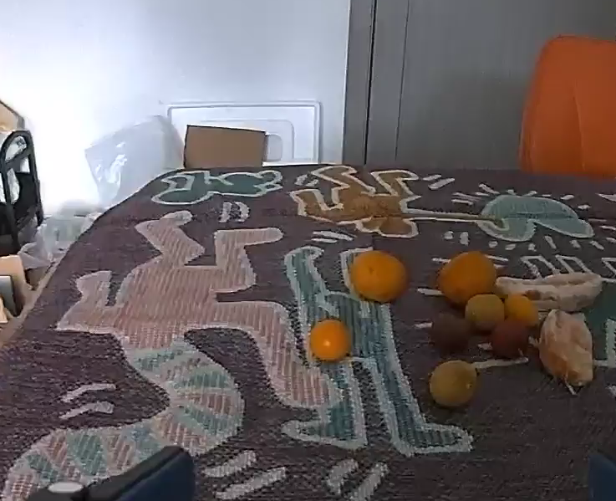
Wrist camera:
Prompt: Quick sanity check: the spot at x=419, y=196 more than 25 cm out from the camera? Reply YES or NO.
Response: YES

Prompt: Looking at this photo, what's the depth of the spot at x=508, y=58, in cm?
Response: The camera is 177.1 cm from the spot at x=508, y=58.

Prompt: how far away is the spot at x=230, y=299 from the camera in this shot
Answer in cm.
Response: Its depth is about 42.7 cm.

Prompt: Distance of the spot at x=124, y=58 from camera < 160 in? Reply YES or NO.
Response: YES

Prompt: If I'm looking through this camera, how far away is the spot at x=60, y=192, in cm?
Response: The depth is 192.9 cm.

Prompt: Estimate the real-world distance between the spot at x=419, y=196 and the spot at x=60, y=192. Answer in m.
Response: Best guess: 1.613 m.

